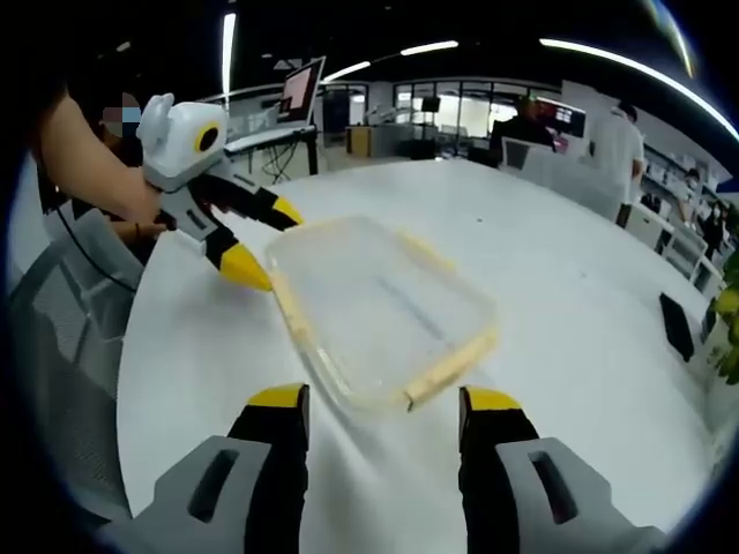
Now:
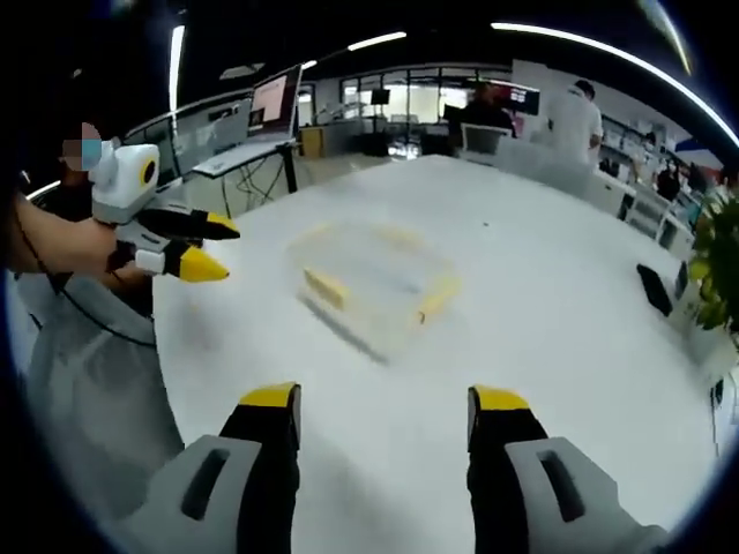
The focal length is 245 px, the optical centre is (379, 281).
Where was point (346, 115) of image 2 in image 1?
[398, 120]
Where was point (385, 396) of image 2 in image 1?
[268, 354]
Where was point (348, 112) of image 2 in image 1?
[398, 116]
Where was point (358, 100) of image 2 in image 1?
[410, 106]
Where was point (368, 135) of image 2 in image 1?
[417, 141]
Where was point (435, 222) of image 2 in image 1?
[422, 211]
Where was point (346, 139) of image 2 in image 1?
[395, 142]
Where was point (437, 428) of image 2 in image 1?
hidden
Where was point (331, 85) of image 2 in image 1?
[385, 89]
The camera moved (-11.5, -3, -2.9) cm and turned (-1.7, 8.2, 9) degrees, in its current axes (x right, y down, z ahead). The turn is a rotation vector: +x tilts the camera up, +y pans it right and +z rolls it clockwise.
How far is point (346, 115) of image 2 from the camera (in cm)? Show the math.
In image 1: (398, 120)
Lens distortion: too large to triangulate
Depth by eye: about 472.5 cm
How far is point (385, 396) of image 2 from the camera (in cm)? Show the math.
In image 1: (268, 354)
Lens distortion: too large to triangulate
Depth by eye: about 20.4 cm
